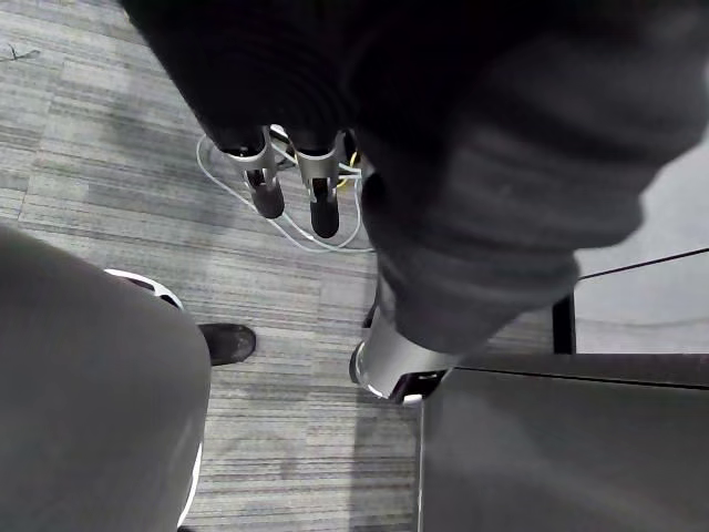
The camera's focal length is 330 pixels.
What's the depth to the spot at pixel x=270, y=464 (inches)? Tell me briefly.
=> The spot at pixel x=270, y=464 is at a depth of 23.4 in.
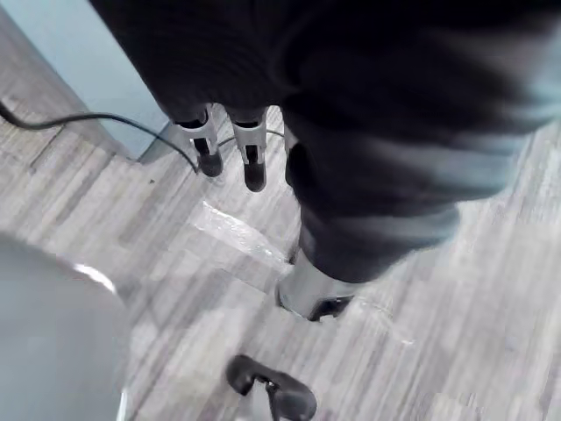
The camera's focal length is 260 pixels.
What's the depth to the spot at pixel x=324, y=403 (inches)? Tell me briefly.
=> The spot at pixel x=324, y=403 is at a depth of 23.2 in.
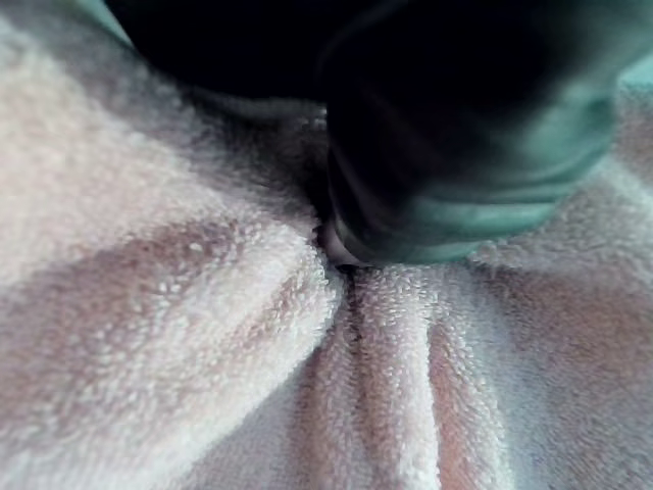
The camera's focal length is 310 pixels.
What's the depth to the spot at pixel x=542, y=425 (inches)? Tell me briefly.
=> The spot at pixel x=542, y=425 is at a depth of 3.3 in.
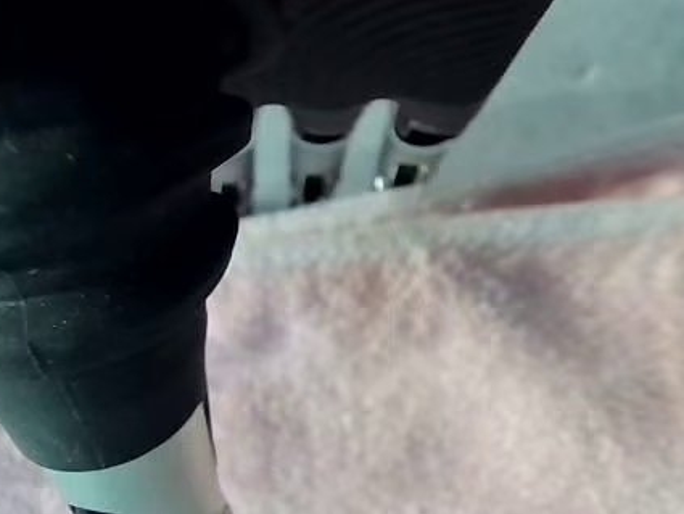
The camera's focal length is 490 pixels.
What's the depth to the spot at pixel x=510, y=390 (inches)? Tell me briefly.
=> The spot at pixel x=510, y=390 is at a depth of 6.5 in.
